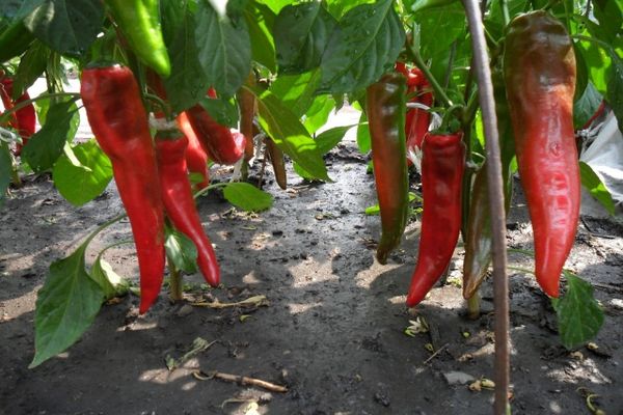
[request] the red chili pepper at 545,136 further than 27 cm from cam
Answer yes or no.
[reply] yes
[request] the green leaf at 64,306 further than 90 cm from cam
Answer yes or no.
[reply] no
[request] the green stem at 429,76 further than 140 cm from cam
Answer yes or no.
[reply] no
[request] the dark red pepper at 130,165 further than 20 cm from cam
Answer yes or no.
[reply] yes
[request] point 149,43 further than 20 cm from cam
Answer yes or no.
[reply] yes
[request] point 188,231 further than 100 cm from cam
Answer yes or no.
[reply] no
